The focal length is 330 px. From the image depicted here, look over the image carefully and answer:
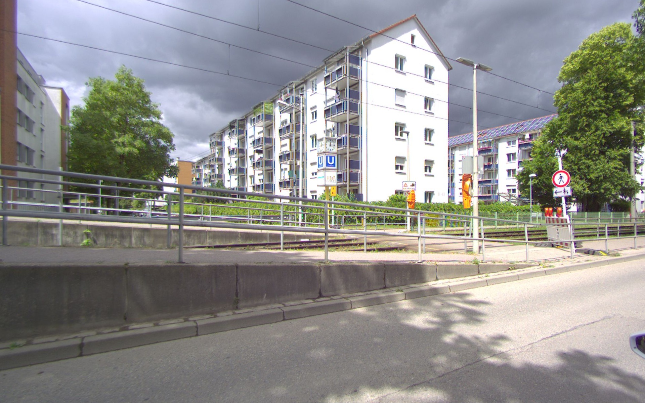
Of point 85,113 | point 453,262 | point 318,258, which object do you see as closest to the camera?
point 318,258

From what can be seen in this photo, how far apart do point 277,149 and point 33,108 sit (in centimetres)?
2468

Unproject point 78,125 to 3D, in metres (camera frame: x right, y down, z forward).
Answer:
(-20.16, -6.16, 27.09)

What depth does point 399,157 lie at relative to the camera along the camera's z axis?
28.5 metres

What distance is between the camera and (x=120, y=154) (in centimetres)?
3117

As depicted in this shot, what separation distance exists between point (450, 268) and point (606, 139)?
39.6 m

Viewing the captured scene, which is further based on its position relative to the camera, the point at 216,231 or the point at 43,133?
the point at 43,133

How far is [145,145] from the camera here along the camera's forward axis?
94.6 feet

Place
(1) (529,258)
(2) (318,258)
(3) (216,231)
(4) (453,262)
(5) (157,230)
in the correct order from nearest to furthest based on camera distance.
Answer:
(2) (318,258) → (4) (453,262) → (1) (529,258) → (5) (157,230) → (3) (216,231)

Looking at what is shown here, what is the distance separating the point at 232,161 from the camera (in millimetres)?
54016

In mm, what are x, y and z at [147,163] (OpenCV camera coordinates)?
(-15845, -3510, 29516)

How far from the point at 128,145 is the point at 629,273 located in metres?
30.4

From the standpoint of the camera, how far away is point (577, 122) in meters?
33.3

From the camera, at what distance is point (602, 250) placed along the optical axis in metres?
9.63

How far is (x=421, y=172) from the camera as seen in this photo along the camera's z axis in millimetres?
29898

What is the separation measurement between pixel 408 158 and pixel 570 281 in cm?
2345

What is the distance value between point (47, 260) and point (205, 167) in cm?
6924

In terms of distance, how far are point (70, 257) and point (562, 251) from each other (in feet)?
37.2

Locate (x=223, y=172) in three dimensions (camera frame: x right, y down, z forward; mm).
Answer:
(-17858, -5275, 58209)

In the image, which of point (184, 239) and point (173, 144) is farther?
point (173, 144)

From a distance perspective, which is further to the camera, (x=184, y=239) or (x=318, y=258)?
(x=184, y=239)

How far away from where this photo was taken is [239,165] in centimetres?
4888

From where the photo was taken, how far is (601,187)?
32.1 metres
